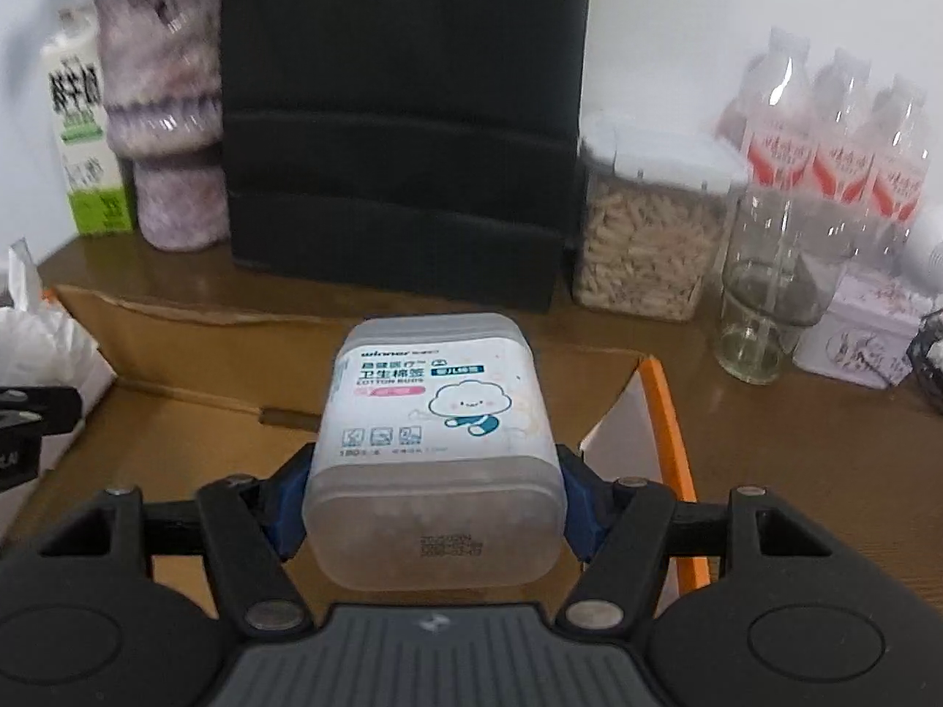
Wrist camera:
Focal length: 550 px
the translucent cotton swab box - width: 5cm
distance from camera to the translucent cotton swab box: 12cm
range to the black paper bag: 32cm
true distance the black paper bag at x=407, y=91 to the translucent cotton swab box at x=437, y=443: 27cm
